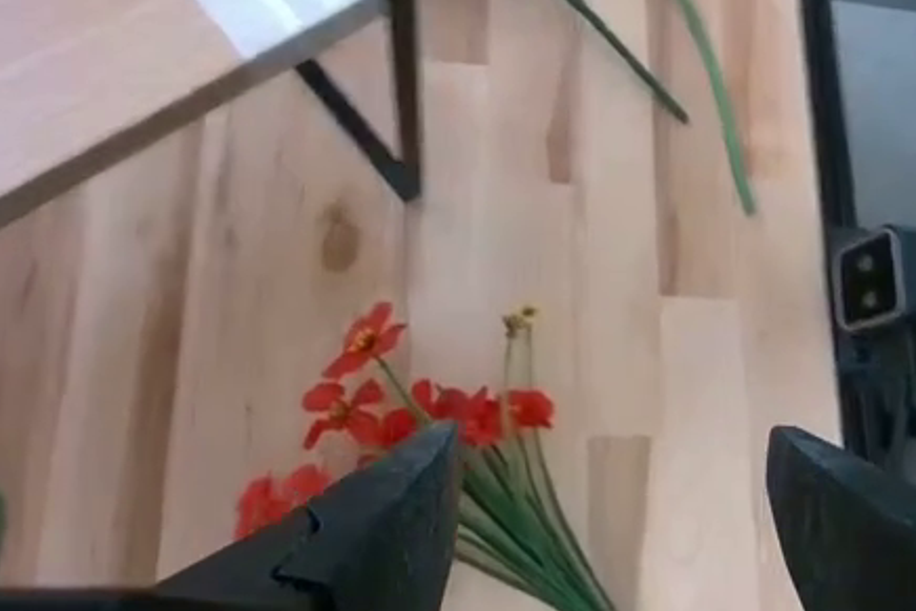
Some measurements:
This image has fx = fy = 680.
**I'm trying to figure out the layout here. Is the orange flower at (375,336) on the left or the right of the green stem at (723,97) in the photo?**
Left

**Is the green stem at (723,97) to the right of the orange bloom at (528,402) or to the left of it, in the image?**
Right

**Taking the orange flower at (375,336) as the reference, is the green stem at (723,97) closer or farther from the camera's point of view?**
Farther

